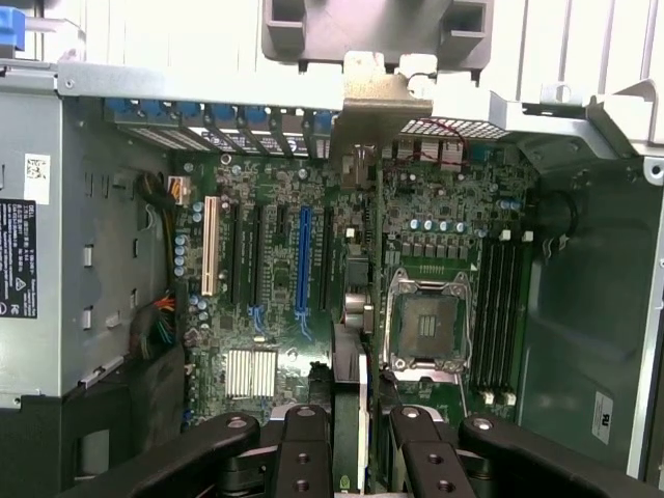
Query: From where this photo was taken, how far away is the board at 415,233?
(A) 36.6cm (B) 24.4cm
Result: A
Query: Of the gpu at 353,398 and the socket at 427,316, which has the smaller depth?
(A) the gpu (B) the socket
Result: A
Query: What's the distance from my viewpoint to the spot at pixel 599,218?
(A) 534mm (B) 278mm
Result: B
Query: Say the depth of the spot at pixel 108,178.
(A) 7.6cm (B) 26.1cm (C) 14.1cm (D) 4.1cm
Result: B
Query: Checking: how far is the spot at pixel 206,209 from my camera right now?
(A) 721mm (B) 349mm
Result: B
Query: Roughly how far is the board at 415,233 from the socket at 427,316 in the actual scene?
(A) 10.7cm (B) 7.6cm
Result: B
